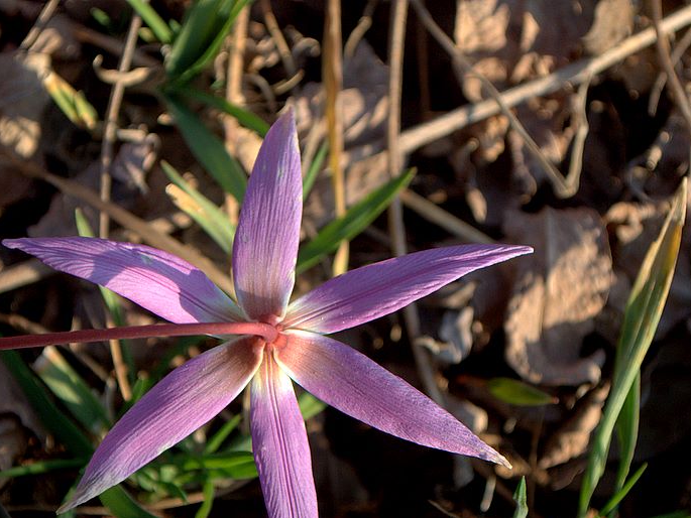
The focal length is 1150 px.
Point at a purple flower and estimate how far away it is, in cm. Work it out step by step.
Position in the image: (269, 353)
Endpoints: (9, 246), (504, 461)
Size in pixels = sqrt((504 - 9)**2 + (461 - 246)**2) = 540 px
True size ~ 6.0 cm
Depth = focal length * true size / size in pixels = 1150 * 6.0 / 540 = 12.8 cm
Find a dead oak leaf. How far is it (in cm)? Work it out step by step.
Position in the image: (558, 295)
Endpoints: (550, 384), (564, 211)
Size in pixels = sqrt((564 - 550)**2 + (384 - 211)**2) = 174 px
True size ~ 2.7 cm
Depth = focal length * true size / size in pixels = 1150 * 2.7 / 174 = 17.8 cm
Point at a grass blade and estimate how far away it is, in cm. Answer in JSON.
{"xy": [637, 339], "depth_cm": 15.4}
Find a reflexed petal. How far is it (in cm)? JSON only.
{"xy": [285, 474], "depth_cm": 12.6}
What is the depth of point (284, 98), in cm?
19.3
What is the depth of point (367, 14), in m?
0.194
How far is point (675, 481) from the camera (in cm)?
18.1
